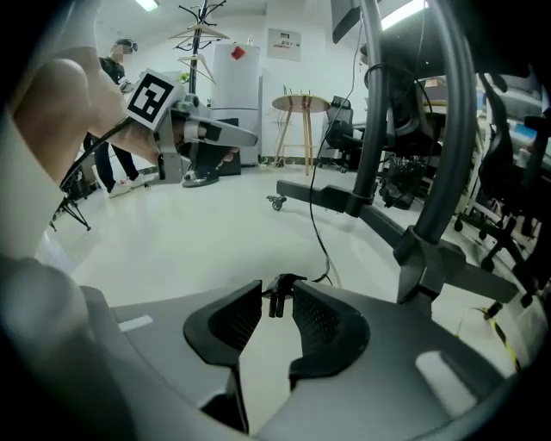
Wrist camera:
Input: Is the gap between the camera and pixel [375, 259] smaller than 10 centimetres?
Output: No.
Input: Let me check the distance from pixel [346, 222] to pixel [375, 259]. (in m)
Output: Roughly 0.184 metres in a straight line.
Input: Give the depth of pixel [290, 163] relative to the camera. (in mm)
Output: Looks like 1854 millimetres.
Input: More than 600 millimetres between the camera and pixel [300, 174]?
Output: Yes.
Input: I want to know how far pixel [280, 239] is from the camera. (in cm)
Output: 36.1 centimetres or so.
